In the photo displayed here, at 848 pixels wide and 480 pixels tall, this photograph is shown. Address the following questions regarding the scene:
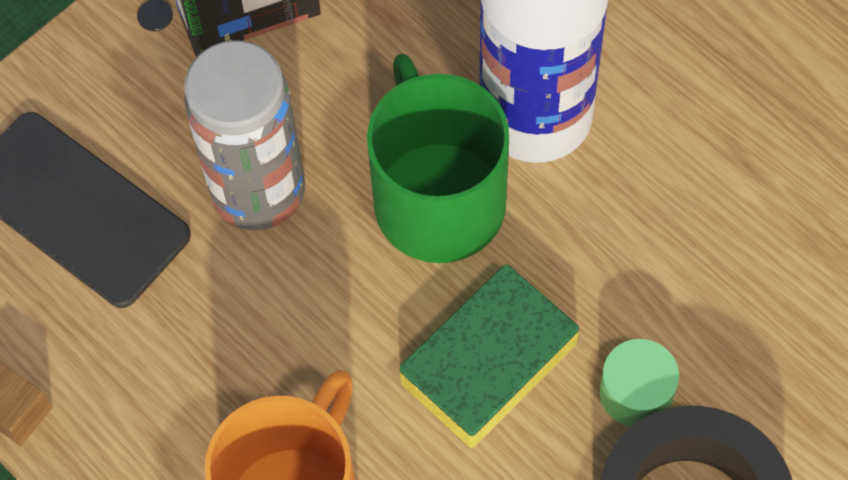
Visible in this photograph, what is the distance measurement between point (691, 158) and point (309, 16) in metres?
0.28

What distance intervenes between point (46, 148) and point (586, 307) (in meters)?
0.37

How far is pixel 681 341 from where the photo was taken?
1208 mm

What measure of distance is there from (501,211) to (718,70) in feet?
0.62

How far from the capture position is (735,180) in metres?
1.25

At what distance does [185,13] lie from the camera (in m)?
1.25

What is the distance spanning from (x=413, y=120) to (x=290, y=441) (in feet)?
0.72

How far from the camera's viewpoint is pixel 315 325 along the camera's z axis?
1217 mm

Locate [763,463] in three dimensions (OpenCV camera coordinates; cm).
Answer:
(20.0, 13.1, 112.5)

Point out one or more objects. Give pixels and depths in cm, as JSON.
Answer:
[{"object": "jar", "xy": [245, 134], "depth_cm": 112.5}, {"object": "mug", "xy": [438, 158], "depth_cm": 125.9}]

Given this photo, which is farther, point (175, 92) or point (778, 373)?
point (175, 92)

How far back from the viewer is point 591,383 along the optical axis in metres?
1.20

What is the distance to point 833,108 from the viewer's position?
1.27 m

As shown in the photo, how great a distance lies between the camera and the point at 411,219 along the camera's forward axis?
1179 mm

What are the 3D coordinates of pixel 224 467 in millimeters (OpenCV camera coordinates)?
(-118, 134, 1127)

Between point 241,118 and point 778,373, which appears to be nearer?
point 241,118

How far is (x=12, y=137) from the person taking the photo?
1.27m

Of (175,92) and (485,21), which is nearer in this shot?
(485,21)
